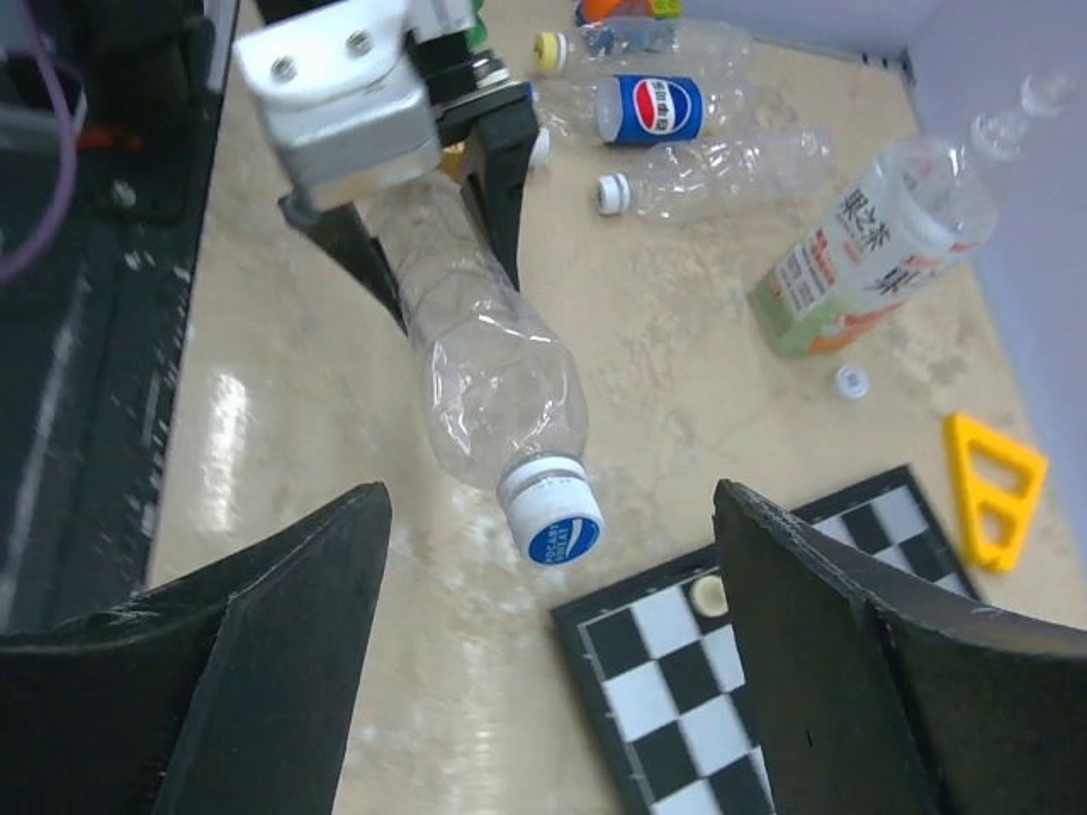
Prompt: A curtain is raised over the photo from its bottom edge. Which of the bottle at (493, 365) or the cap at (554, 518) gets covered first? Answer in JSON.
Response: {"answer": "the cap"}

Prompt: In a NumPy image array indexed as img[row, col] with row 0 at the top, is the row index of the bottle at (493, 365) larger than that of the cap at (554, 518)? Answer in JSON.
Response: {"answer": "no"}

